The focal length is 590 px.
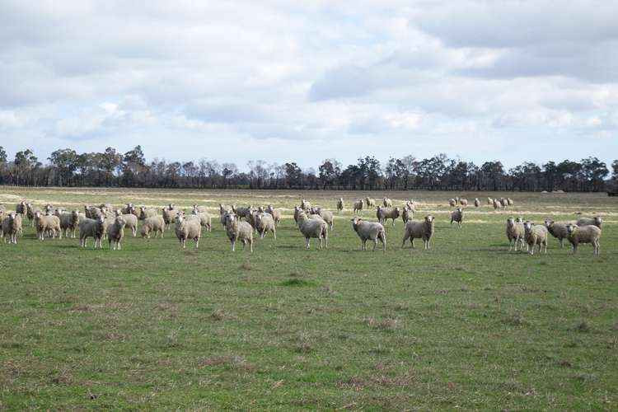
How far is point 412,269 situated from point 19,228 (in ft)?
66.8

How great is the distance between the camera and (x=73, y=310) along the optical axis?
13859mm

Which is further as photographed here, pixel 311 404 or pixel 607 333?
pixel 607 333

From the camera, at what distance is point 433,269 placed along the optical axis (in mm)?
21797

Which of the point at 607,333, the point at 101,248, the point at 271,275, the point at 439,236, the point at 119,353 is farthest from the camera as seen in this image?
the point at 439,236

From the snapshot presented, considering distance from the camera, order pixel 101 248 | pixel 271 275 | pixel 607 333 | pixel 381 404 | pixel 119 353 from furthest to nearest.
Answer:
pixel 101 248 → pixel 271 275 → pixel 607 333 → pixel 119 353 → pixel 381 404

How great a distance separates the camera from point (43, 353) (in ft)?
34.2

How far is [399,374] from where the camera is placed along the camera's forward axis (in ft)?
31.4

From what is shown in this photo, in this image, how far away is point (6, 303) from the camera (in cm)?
1448

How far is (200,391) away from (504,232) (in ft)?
110

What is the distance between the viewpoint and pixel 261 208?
37.9 metres

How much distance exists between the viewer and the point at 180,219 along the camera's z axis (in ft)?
94.4

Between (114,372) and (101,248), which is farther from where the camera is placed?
(101,248)

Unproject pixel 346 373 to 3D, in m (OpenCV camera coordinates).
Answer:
(0.61, 2.72, 9.62)

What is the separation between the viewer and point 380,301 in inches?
608

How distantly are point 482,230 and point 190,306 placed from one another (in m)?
29.7

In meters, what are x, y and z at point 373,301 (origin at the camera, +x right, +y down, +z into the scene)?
(1.69, 2.50, 15.47)

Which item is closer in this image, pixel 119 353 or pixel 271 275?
pixel 119 353

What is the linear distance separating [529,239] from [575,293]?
10591 mm

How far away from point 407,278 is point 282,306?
6.23 metres

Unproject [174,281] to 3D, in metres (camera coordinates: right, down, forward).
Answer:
(-4.16, 2.33, 18.30)

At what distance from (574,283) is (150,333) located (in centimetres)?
1386

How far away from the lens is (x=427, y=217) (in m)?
29.2
